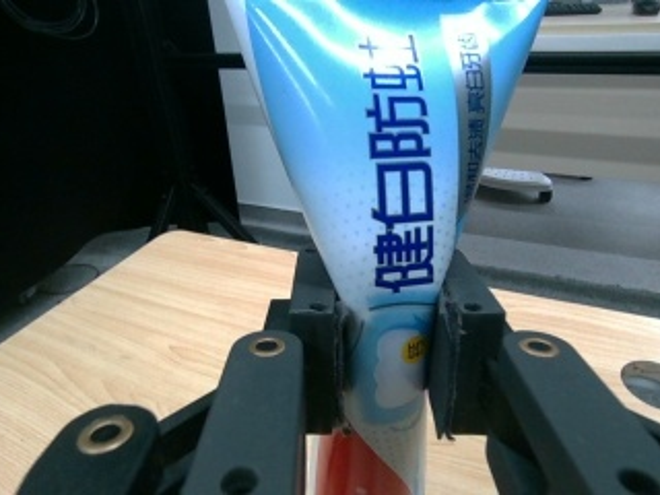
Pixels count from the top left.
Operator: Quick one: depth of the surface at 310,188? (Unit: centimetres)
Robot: 7.7cm
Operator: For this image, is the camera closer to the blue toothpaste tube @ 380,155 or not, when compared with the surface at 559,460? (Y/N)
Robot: N
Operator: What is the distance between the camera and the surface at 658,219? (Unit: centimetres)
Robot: 171.8cm
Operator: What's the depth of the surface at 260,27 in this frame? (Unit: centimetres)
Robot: 7.2cm
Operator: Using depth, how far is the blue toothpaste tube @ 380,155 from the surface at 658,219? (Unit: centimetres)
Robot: 208.5cm
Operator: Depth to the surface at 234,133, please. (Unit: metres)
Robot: 1.664m
